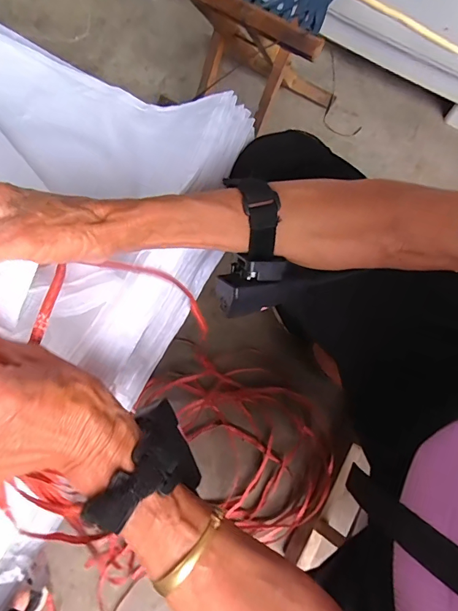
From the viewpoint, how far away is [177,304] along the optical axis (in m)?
0.428

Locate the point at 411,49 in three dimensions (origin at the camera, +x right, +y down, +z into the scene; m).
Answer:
(0.313, -0.441, 0.679)

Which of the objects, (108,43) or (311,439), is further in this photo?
(108,43)

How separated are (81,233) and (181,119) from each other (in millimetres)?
223

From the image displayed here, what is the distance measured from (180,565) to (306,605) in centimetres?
8.3

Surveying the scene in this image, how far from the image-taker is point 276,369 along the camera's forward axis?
27.92 inches

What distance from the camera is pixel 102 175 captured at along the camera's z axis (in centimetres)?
42.1

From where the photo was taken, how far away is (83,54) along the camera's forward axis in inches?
34.16

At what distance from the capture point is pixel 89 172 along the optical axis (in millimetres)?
425

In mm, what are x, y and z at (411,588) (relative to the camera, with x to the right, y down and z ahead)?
(129, 199, 308)

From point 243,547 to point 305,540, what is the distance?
16.71 inches

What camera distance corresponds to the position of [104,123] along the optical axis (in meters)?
0.446

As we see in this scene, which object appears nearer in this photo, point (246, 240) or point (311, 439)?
point (246, 240)

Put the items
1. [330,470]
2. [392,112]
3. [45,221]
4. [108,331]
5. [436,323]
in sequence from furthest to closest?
[392,112]
[330,470]
[436,323]
[108,331]
[45,221]

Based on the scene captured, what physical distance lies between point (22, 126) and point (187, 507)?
0.426 meters

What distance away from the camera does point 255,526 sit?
25.35 inches

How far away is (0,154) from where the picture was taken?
385 millimetres

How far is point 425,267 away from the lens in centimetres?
32.4

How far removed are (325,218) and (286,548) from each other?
0.547 meters

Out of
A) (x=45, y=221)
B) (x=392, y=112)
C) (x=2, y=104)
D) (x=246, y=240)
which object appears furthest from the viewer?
(x=392, y=112)

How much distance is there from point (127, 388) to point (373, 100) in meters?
0.727

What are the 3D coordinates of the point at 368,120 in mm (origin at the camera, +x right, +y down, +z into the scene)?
(276, -369, 793)
